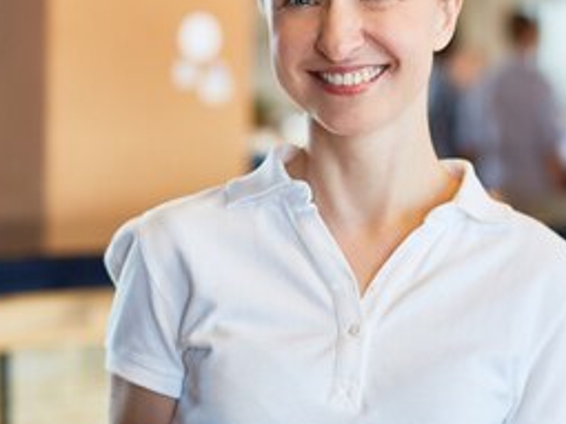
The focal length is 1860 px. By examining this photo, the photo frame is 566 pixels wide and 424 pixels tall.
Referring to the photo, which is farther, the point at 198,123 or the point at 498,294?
the point at 198,123

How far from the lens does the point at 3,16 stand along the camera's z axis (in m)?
6.61

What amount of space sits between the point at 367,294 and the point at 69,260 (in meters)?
2.66

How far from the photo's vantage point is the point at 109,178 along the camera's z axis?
6661mm

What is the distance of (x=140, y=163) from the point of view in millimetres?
6731

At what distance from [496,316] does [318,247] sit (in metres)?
0.16

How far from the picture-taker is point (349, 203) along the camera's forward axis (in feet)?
5.28

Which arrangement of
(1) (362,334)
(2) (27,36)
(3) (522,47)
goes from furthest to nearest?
1. (3) (522,47)
2. (2) (27,36)
3. (1) (362,334)

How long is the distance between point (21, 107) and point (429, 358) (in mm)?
5208

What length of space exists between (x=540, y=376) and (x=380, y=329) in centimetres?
14

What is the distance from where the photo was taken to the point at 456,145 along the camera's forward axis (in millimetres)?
9125

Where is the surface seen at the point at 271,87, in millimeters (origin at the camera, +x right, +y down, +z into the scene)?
(-113, -1268, 18950)

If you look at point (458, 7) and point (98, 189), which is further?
point (98, 189)

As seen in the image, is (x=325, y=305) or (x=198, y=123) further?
(x=198, y=123)

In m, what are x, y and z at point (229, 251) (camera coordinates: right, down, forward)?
(-0.05, 0.03, 1.59)

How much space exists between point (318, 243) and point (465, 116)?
760cm

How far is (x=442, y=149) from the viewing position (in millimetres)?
9049

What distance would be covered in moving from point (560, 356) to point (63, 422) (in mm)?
2919

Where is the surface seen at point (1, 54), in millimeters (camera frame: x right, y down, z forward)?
(-1000, -560, 6626)

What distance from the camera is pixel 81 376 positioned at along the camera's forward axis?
437 cm

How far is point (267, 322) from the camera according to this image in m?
1.55

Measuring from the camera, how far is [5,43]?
21.7ft

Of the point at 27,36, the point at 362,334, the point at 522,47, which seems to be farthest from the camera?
the point at 522,47
